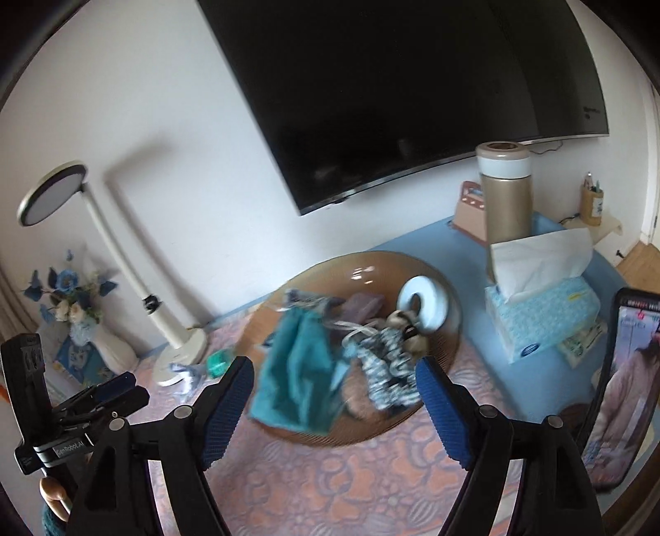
What distance separates the point at (172, 326) from the camera in centimeters? I'd estimate 46 centimetres.
What's the z-distance of the point at (333, 489) from the camera in centimeters? The depth is 20 centimetres.
camera to the point at (317, 251) distance pls
I need it in centimeters. About 50 centimetres from the camera.
